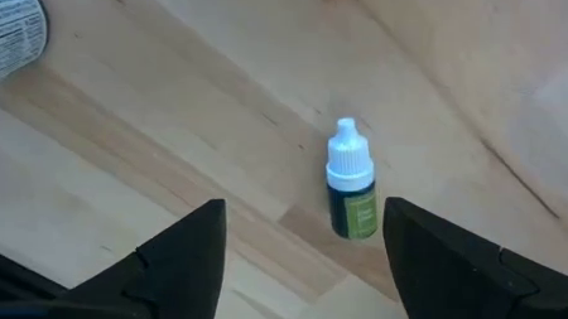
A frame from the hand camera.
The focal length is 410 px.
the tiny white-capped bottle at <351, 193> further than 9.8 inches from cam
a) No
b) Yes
a) No
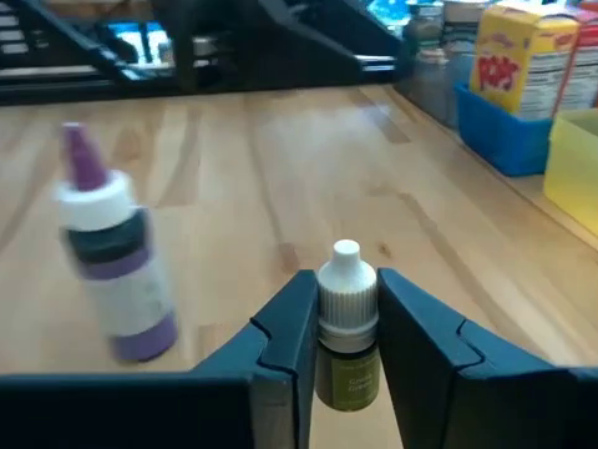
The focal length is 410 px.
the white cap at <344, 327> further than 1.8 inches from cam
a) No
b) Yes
b) Yes
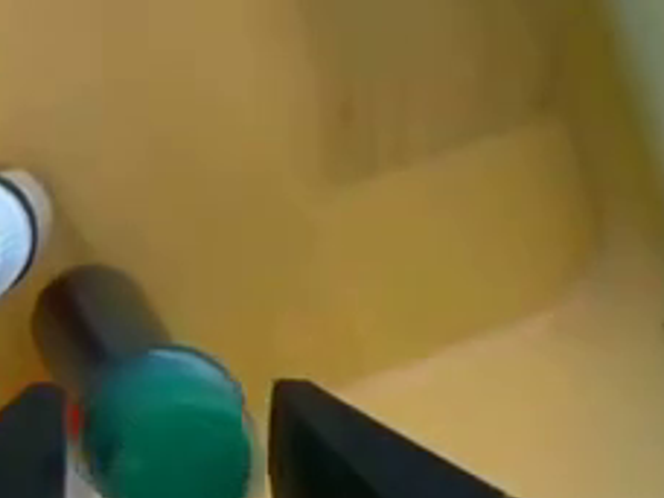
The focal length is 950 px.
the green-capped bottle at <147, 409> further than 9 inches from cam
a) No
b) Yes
a) No
